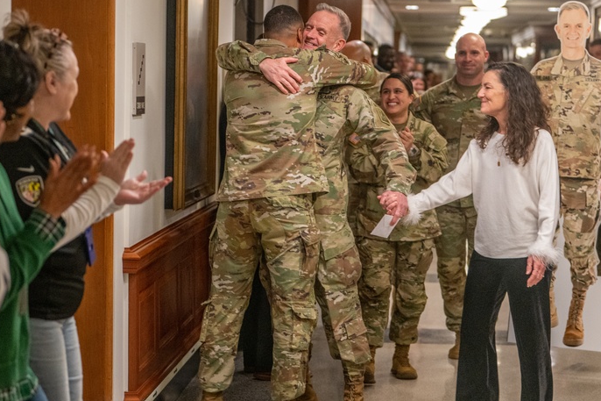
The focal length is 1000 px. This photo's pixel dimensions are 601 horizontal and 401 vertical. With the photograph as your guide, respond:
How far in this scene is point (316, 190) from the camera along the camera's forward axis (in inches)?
167

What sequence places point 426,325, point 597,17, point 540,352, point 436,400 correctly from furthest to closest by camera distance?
point 597,17 → point 426,325 → point 436,400 → point 540,352

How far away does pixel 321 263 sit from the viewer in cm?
438

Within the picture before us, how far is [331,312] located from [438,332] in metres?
2.31

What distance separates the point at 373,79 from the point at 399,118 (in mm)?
887

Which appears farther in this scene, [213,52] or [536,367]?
[213,52]

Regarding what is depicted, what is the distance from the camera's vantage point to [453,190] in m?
4.16

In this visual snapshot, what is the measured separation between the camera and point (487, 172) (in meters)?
4.07

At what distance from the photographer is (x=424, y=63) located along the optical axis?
46.5 metres

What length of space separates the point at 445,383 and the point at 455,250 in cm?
74

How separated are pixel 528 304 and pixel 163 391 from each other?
183cm

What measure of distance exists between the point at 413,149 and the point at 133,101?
1.70 m

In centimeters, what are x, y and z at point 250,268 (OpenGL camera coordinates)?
(-22, -30, -441)

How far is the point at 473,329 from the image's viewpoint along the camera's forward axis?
4133mm

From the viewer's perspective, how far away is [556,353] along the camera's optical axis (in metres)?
5.98

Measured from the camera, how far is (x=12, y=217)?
2.30 meters

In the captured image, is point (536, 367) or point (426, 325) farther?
point (426, 325)

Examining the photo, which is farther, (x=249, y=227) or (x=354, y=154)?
(x=354, y=154)

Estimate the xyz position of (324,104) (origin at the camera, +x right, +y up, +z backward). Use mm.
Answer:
(106, 418, -4352)

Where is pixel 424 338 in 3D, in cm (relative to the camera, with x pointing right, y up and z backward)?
(80, -89, -639)

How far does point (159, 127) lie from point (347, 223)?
3.29 feet

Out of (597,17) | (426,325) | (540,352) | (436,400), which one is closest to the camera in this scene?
(540,352)

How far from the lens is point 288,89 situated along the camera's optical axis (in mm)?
4190
